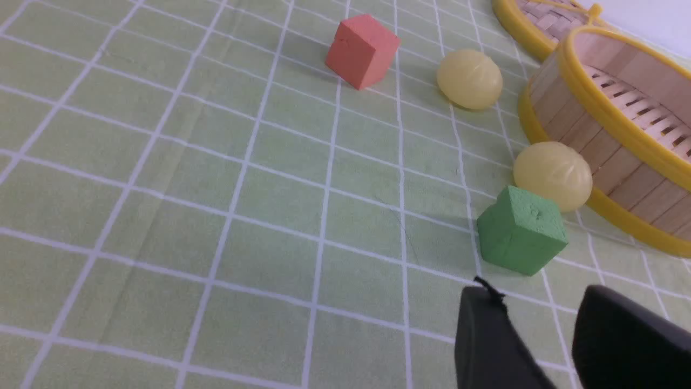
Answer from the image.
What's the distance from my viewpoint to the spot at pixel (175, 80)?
It's 28.7 centimetres away.
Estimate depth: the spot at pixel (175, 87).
28.3 centimetres.
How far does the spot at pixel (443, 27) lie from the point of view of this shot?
Looks like 48.0 centimetres.
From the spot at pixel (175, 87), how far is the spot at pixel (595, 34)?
About 38.3 centimetres, straight-line.
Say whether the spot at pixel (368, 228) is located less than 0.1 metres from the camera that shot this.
Nope.
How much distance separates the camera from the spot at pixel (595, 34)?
Roughly 45.6 centimetres.
